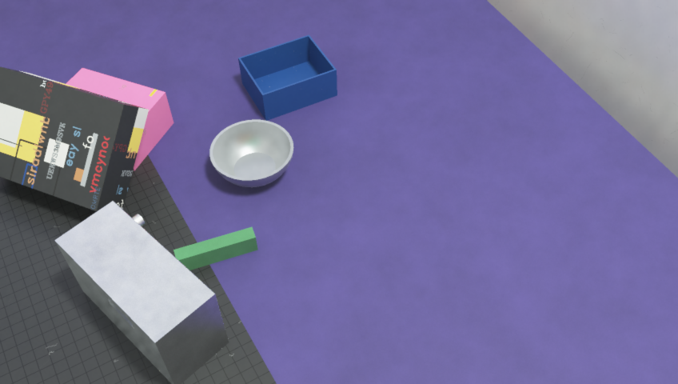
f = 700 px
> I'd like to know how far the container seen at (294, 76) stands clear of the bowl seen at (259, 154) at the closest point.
approx. 3.1 cm
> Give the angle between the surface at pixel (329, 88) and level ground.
approx. 90°
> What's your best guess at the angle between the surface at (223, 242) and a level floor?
approx. 1°
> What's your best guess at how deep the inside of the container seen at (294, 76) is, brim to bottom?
approx. 3.5 cm
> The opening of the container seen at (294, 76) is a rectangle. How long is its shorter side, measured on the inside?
approx. 6.5 cm
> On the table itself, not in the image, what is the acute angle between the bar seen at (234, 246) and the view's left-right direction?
approx. 20°
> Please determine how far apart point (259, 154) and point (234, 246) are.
approx. 12.5 cm
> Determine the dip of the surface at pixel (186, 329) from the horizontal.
approx. 90°
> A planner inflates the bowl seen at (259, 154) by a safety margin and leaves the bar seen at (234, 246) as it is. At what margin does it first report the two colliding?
approx. 4.8 cm
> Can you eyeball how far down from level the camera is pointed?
approx. 50°
